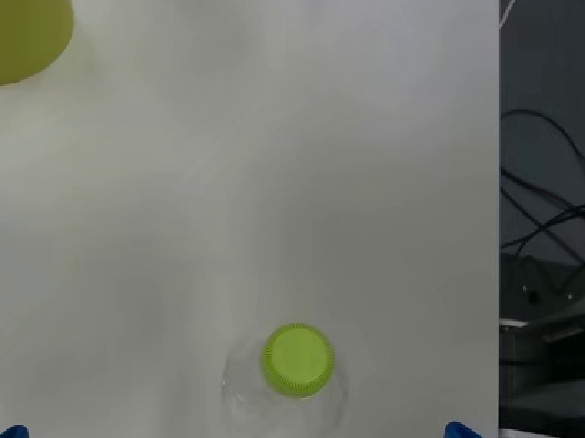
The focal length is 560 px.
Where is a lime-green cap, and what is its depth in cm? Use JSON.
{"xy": [296, 361], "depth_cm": 23.7}
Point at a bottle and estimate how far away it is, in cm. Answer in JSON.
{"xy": [296, 387], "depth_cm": 23.4}
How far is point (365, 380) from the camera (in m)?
0.449
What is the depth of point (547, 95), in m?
1.547
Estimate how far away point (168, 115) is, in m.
0.539
